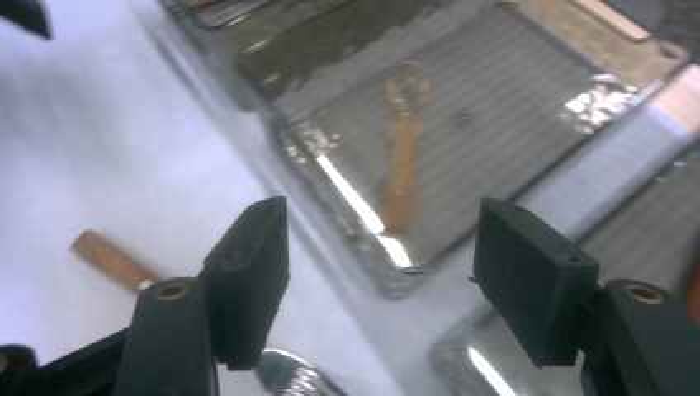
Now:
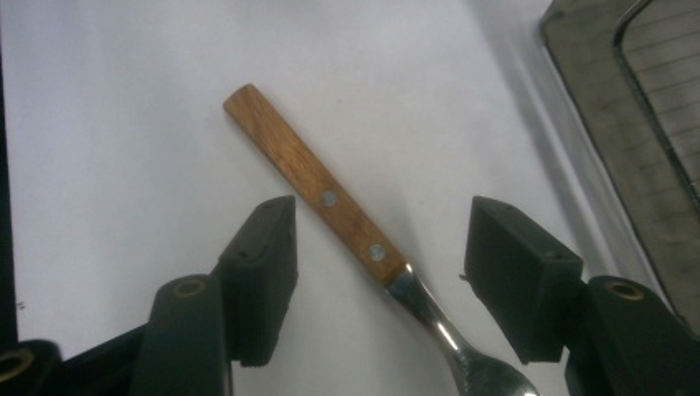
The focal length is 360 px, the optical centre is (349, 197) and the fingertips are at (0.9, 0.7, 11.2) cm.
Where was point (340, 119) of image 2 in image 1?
[155, 232]
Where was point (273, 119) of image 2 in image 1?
[104, 245]
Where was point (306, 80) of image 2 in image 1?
[129, 214]
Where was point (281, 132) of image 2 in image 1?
[111, 252]
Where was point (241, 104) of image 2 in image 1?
[83, 243]
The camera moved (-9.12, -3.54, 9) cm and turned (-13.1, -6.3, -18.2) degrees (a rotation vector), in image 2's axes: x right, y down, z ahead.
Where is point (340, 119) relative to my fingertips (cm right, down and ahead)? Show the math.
In image 1: (155, 232)
Lens distortion: small
Corrected for the turn = (155, 232) rotated by (13.1, 6.3, 18.2) degrees = (211, 96)
Shift in x = 211 − 340 = -129 px
Pixels from centre = 211 − 349 = -138 px
Depth = (focal length × move right − pixels from centre × move ahead) ÷ shift = (360 × (-9.12) − (-138) × 9) ÷ (-129) = (-3283.2 − (-1242)) ÷ (-129) = -2041.2 ÷ (-129) = 15.8 cm
Right of the camera = (x − centre x) × depth ÷ focal length = (340 − 349) × 15.8 ÷ 360 = -0.4 cm
Down from the camera = (y − centre y) × depth ÷ focal length = (119 − 197) × 15.8 ÷ 360 = -3.4 cm
From the fingertips = (right, down, depth) − fingertips = (-0.4, -3.4, 15.8) − (0.9, 0.7, 11.2) = (-1.3, -4.1, 4.6) cm
Between the fingers? no
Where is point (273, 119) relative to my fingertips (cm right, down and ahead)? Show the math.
In image 1: (104, 245)
Lens distortion: small
Corrected for the turn = (104, 245) rotated by (13.1, 6.3, 18.2) degrees = (164, 94)
Shift in x = 164 − 273 = -109 px
Pixels from centre = 164 − 349 = -185 px
Depth = (focal length × move right − pixels from centre × move ahead) ÷ shift = (360 × (-9.12) − (-185) × 9) ÷ (-109) = (-3283.2 − (-1665)) ÷ (-109) = -1618.2 ÷ (-109) = 14.8 cm
Right of the camera = (x − centre x) × depth ÷ focal length = (273 − 349) × 14.8 ÷ 360 = -3.1 cm
Down from the camera = (y − centre y) × depth ÷ focal length = (119 − 197) × 14.8 ÷ 360 = -3.2 cm
From the fingertips = (right, down, depth) − fingertips = (-3.1, -3.2, 14.8) − (0.9, 0.7, 11.2) = (-4.0, -3.9, 3.6) cm
Between the fingers? no
